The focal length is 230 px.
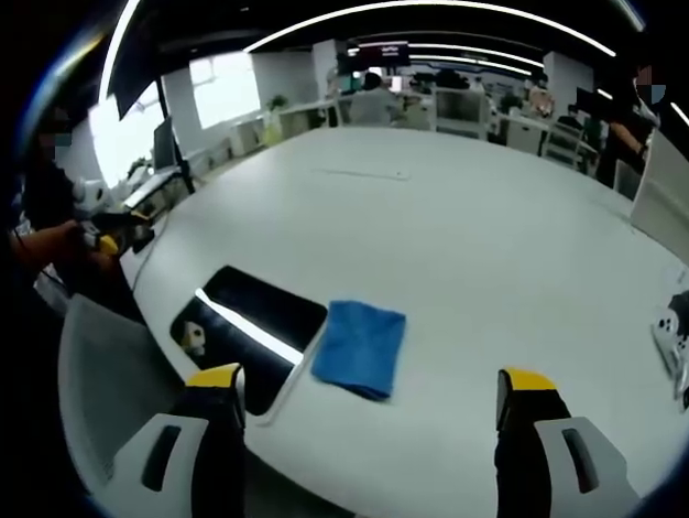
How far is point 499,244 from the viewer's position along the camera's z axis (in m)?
0.322

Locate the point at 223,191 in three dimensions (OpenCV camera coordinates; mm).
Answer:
(-400, -225, 672)

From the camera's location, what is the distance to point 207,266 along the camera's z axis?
1.255 feet

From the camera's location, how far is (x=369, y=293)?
11.37 inches

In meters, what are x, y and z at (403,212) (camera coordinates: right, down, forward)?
(0.109, -0.088, 0.419)

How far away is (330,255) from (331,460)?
276 millimetres

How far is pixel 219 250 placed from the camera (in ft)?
1.355

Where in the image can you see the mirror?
(258,323)

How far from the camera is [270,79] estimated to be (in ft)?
13.182

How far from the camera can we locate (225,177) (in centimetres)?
78.6

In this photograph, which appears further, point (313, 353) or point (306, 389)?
point (313, 353)

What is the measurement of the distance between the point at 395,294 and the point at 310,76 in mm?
6628

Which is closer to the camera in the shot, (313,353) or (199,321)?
(313,353)

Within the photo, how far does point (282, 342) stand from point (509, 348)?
0.260 m

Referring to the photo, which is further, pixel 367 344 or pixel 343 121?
pixel 343 121

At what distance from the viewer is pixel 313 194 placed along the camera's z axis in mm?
524

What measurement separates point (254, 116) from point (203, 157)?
57.29 inches

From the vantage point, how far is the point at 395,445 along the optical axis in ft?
0.501
